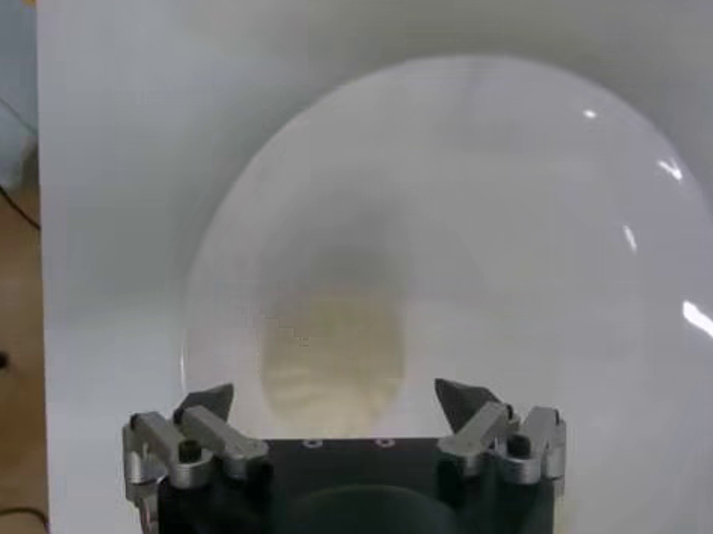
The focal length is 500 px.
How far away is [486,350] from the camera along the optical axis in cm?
29.9

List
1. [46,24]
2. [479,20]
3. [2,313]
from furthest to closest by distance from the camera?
[2,313]
[479,20]
[46,24]

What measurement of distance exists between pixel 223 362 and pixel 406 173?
0.142 m

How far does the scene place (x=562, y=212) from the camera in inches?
11.74

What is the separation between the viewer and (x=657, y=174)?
0.293 metres

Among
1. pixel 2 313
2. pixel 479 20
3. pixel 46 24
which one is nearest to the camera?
pixel 46 24

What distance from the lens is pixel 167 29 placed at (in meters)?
0.258

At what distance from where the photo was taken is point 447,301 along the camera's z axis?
29.2cm

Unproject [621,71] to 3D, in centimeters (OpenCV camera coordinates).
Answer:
(15.5, -11.5, 30.8)

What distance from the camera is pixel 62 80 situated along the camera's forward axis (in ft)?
0.821

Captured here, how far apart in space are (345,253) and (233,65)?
11.8 centimetres

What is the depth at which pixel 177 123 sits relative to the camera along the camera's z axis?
0.262m

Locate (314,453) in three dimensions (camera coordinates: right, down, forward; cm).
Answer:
(-1.4, 6.0, 16.0)

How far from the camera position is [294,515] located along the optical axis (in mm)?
129

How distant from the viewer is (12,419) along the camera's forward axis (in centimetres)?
94.4

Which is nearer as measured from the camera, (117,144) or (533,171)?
(117,144)

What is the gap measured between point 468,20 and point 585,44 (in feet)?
0.236

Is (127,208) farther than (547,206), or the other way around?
(547,206)

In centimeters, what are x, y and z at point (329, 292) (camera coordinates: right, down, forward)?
(-1.6, 1.4, 27.6)

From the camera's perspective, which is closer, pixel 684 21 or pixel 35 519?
pixel 684 21

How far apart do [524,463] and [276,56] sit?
0.229 meters

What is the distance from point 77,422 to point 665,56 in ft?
1.319

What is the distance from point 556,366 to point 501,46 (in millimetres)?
189
